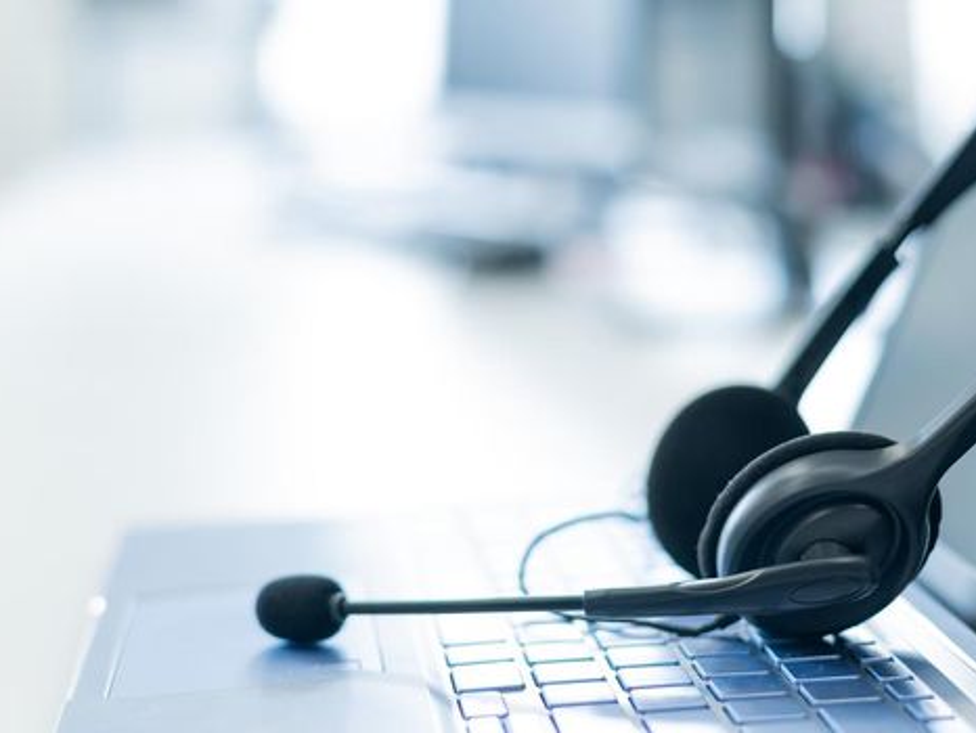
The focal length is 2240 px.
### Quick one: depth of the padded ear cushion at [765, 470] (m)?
0.518 metres

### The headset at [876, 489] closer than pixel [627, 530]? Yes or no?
yes

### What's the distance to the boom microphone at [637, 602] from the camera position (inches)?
20.8 inches

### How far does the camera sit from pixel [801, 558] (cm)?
51.5 centimetres

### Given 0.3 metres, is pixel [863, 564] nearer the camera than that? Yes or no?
no

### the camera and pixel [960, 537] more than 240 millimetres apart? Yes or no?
yes

